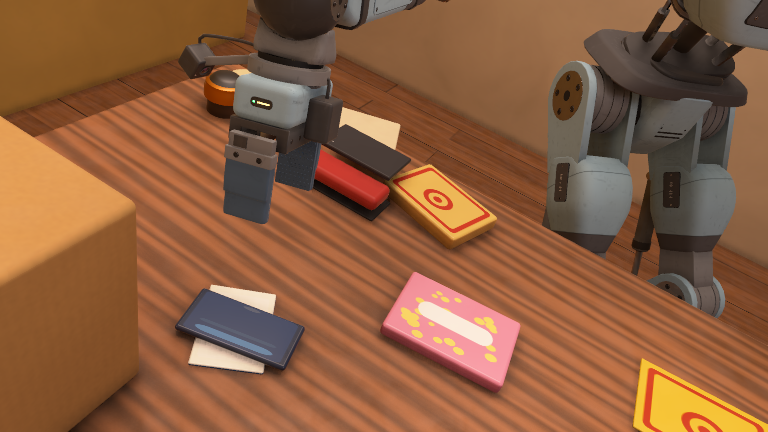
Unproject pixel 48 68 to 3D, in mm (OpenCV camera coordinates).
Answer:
(-1241, -545, 2113)

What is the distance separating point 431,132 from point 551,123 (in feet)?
4.875

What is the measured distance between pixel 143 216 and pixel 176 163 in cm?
14.4

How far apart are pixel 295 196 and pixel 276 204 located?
4.2 cm

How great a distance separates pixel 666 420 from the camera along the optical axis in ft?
2.633

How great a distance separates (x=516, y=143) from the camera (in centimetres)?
290.2

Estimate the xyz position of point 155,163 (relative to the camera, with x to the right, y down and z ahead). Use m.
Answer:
(-0.379, -0.087, 0.949)

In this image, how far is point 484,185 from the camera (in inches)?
99.27

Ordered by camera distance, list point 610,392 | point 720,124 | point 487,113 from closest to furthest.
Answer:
point 610,392
point 720,124
point 487,113

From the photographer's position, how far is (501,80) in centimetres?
278.7

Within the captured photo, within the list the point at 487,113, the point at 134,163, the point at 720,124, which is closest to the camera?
the point at 134,163

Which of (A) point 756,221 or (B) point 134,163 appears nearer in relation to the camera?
(B) point 134,163

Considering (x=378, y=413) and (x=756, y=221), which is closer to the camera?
(x=378, y=413)

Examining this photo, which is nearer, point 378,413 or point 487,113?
point 378,413

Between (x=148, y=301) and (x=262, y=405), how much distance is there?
0.684 ft

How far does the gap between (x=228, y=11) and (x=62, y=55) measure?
3.003 ft

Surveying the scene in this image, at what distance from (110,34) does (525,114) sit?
6.159 feet

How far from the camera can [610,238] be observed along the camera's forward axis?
1221 millimetres

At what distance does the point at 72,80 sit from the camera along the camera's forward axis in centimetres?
223.1

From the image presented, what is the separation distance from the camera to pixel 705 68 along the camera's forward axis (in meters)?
1.204

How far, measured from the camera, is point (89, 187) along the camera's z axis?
498 mm

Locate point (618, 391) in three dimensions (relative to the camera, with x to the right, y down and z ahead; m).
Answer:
(0.339, 0.254, 0.826)

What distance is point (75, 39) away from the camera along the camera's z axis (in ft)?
7.059
